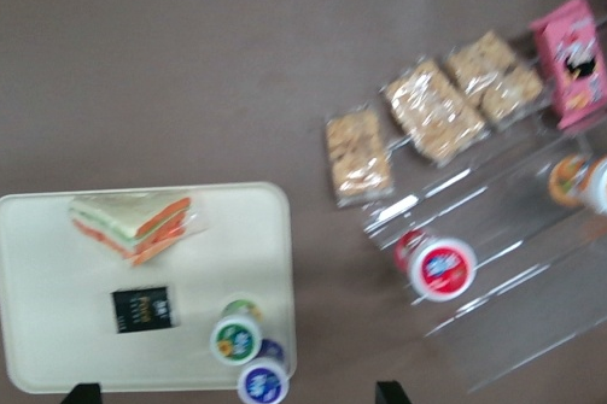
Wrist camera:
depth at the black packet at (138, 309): 0.576 metres
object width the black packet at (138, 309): 0.068 metres
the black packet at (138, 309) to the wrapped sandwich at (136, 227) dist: 0.133 metres
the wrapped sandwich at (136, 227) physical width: 0.128 metres
